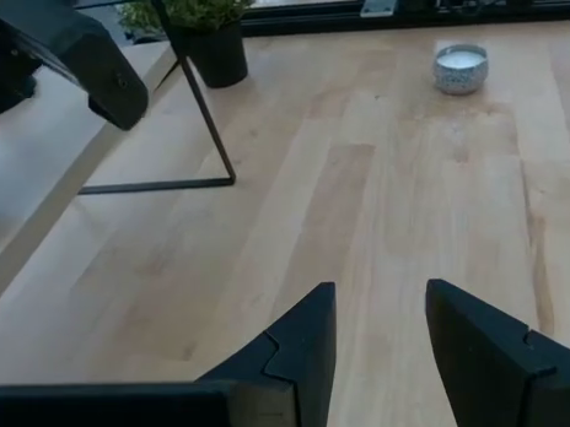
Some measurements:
Looking through the camera, the small bowl located at (458, 66) is about 44.1cm away.
The breadth of the small bowl located at (458, 66) is about 6.1cm.
The distance of the black holder located at (154, 185) from the small bowl located at (458, 66) is about 35.8cm.
